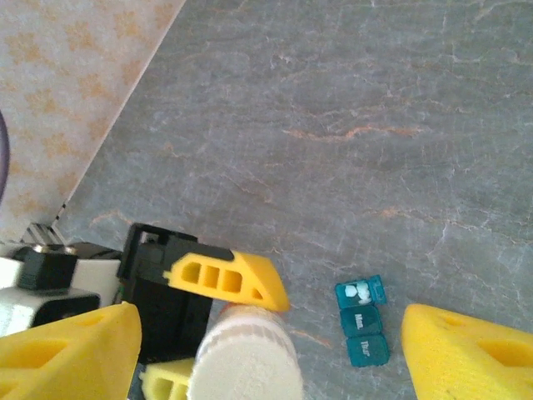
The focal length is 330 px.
**fingers to the pill box at pixel <362, 320> how far
I need it in cm. No need to be exact. Spell it out.**
Twenty-eight centimetres.

